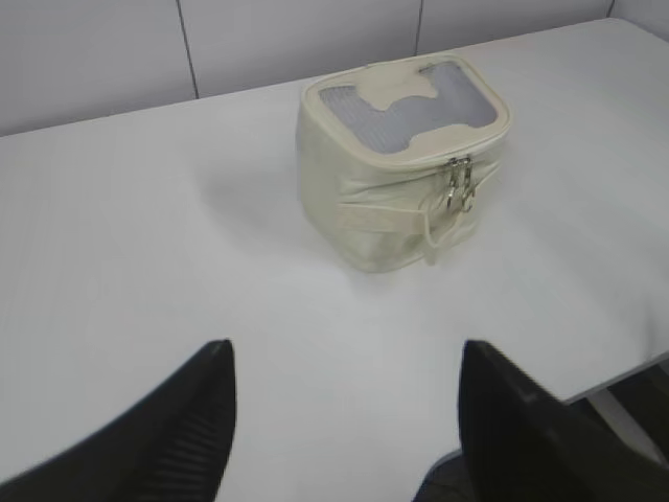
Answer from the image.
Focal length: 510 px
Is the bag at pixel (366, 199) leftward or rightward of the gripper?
Right

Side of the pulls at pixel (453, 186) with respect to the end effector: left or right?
Right

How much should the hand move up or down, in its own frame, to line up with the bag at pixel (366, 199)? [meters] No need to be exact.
Down 0.05 m

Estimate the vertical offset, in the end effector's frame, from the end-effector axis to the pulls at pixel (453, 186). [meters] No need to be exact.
Down 0.05 m

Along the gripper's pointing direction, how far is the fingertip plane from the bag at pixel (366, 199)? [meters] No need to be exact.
0.31 m

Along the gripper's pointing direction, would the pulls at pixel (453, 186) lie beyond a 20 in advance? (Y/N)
N

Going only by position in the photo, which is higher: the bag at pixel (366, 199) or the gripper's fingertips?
The bag at pixel (366, 199)

